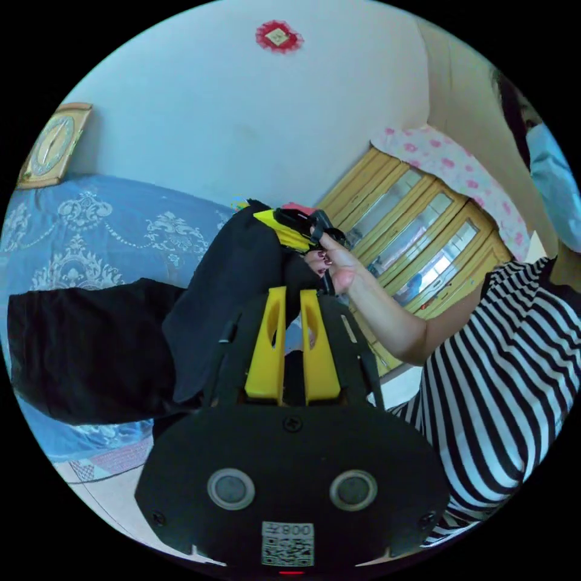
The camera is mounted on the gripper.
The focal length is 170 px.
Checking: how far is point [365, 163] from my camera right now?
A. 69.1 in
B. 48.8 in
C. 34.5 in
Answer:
A.
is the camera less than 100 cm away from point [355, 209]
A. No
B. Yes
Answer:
A.
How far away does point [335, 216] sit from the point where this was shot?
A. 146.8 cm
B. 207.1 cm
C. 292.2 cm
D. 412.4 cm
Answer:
B.
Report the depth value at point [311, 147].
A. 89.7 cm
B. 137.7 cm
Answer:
B.
